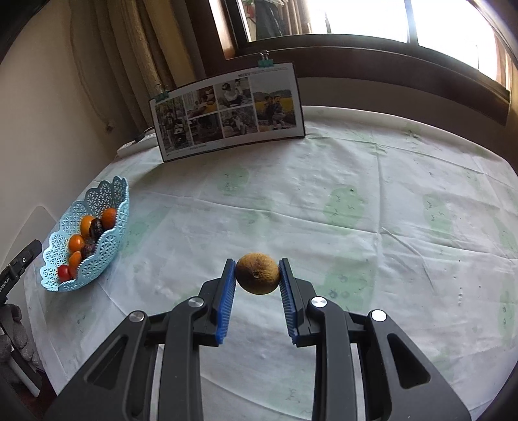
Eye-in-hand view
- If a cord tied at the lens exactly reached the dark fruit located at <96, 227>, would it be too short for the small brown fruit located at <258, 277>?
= no
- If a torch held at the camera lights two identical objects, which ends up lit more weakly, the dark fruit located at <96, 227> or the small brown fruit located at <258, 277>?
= the dark fruit
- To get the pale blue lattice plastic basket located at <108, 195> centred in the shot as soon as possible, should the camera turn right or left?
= left
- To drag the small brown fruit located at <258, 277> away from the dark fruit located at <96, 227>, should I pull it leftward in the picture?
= no
